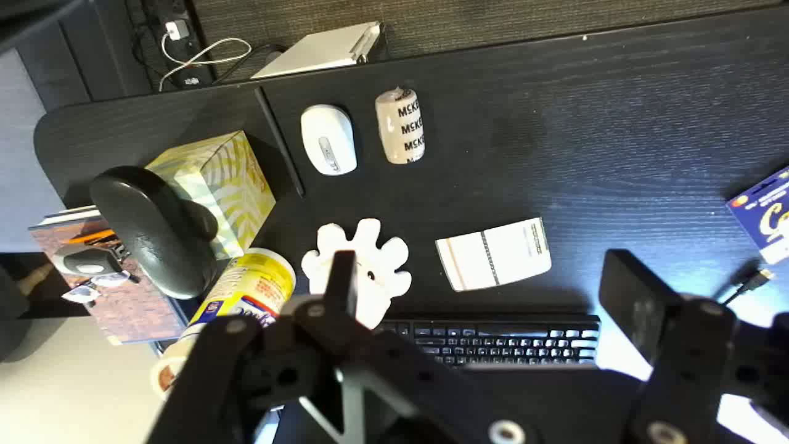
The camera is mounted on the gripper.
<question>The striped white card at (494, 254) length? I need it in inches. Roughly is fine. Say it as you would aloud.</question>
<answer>Six inches</answer>
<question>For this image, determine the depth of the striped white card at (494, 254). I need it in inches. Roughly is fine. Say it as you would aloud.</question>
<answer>Twenty-six inches</answer>
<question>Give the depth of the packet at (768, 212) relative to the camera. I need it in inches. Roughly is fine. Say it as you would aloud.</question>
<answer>Twenty-three inches</answer>
